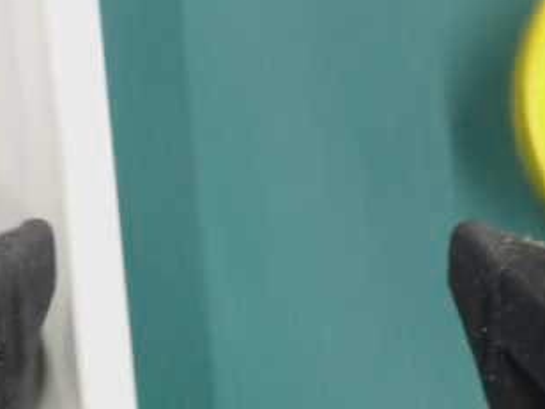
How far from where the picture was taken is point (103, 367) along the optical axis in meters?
0.218

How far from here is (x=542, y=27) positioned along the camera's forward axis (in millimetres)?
239

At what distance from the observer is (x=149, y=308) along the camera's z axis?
0.258 metres

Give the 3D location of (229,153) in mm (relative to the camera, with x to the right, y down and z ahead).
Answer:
(-10, -12, 258)

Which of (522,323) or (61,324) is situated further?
(61,324)

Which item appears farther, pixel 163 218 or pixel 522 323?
pixel 163 218

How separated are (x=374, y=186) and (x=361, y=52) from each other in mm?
31

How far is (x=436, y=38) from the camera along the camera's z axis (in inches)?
10.13

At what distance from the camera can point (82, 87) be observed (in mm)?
220

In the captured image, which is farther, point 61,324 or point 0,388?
point 61,324

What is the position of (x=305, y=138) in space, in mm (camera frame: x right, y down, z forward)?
(7, -15, 258)

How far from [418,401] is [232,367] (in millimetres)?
42

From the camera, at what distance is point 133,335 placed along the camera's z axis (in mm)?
257

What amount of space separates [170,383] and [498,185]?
0.284 feet

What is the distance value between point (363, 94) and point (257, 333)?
59 millimetres

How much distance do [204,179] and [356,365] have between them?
5.4 cm

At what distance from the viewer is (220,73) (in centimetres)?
25.9

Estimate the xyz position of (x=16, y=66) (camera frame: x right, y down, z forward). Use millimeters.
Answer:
(-59, -32, 257)

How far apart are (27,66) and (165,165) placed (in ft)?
0.126

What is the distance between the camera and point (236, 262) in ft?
0.844

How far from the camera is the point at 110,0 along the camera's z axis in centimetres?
26.0
